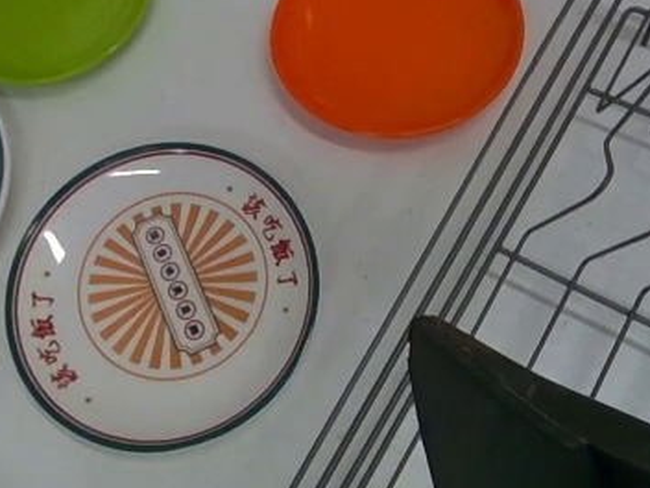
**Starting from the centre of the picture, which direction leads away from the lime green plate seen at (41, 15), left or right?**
right

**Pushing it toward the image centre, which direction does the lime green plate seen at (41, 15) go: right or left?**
right

